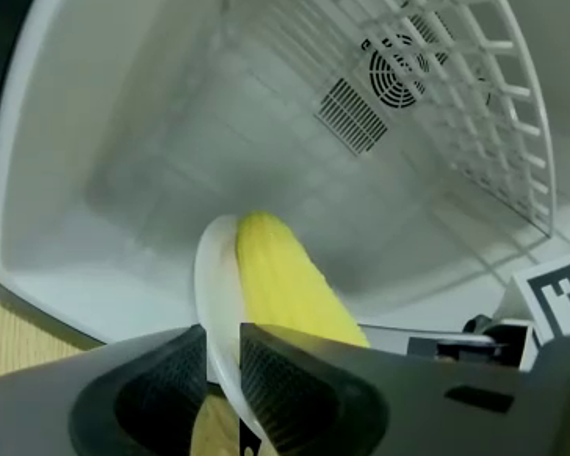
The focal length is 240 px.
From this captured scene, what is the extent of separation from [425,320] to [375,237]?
135 mm

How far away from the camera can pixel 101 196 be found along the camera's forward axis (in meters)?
0.132

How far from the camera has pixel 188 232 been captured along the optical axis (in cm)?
19.2

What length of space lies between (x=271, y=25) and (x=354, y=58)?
0.093m

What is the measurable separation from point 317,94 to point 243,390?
0.269m

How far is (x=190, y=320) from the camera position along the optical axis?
0.140 meters

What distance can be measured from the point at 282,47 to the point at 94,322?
0.277m

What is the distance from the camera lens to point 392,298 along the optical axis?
319 millimetres

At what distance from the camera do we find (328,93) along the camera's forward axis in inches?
9.50

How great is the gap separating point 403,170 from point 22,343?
1.372ft

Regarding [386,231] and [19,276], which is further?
[386,231]

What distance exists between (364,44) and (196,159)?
223 millimetres

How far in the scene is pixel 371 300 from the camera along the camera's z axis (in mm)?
340

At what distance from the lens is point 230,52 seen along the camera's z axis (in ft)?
0.644

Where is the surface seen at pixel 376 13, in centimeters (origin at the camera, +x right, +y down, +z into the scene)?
(8.7, -17.1, 15.5)

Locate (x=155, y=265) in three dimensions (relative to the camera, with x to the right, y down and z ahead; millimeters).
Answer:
(-87, 27, 144)

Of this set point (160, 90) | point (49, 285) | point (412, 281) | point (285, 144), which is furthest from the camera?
point (412, 281)

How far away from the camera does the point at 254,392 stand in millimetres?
105

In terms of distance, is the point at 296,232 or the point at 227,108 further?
the point at 296,232

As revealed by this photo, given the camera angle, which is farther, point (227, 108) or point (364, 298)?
point (364, 298)

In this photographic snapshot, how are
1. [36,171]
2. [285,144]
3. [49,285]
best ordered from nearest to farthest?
[36,171], [49,285], [285,144]

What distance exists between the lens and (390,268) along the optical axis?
1.124ft

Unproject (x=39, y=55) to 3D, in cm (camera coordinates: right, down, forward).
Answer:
(-5.9, -4.5, 3.0)
